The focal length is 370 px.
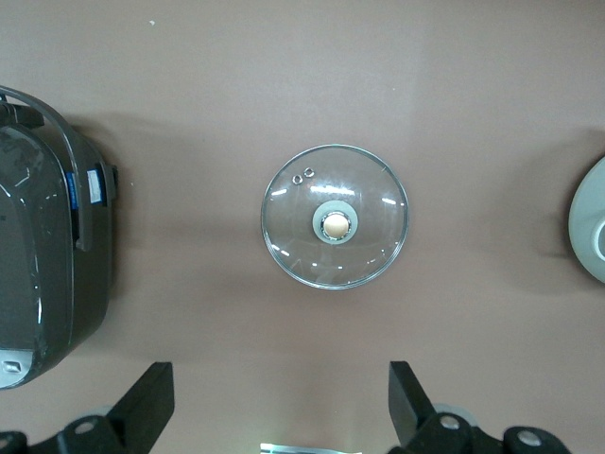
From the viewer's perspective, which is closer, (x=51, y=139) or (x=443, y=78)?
(x=51, y=139)

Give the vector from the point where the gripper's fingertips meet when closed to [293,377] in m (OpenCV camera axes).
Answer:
(-0.011, 0.201, 0.492)

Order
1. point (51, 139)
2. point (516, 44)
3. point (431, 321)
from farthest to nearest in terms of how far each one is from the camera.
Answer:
point (431, 321) → point (516, 44) → point (51, 139)

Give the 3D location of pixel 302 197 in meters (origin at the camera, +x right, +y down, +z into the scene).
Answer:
(-0.004, -0.054, 0.590)

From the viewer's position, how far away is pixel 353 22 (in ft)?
1.76

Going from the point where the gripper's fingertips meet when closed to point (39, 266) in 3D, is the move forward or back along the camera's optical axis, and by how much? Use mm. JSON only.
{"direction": "forward", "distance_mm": 260}

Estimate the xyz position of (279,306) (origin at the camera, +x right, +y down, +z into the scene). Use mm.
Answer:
(-45, 130, 630)

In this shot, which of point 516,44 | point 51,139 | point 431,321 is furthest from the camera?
point 431,321

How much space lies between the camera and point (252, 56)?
0.55 metres

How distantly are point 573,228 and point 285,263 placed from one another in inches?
18.07

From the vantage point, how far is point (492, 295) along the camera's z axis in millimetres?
621

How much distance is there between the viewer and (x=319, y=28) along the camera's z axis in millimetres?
539

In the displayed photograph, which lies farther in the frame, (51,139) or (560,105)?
(560,105)

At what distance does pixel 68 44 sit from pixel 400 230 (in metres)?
0.58

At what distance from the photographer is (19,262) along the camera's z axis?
0.42 meters

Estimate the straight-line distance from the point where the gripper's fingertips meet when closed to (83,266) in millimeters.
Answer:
432

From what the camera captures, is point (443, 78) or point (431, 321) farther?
point (431, 321)

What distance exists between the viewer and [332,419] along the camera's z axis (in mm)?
673

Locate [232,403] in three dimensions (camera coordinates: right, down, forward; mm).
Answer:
(-135, 316, 669)

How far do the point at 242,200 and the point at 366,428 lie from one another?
478 millimetres

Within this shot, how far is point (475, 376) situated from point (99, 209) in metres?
0.68

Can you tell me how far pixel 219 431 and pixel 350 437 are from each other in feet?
0.80

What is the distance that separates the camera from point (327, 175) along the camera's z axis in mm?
583

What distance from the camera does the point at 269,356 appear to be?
64.8 cm

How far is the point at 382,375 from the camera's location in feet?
2.14

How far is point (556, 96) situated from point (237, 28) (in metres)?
0.49

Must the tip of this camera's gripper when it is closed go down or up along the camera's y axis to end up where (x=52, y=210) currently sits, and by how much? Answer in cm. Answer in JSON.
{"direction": "up", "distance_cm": 8.7}
